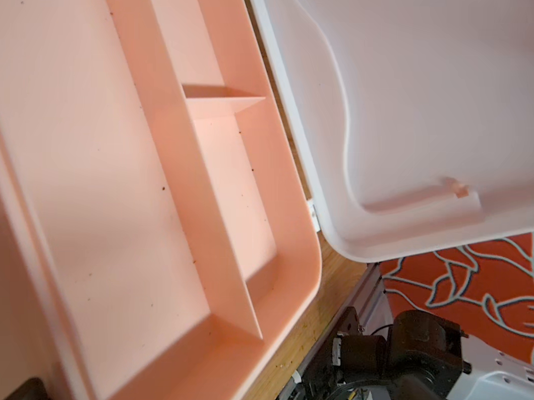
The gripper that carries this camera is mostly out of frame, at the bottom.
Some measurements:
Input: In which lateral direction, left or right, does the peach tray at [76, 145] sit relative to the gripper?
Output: left
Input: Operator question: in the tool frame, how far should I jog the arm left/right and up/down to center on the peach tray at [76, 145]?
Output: The gripper should go 5.5 cm left and 4.9 cm up.
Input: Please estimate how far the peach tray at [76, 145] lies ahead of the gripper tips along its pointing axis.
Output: Estimated 5.9 cm.
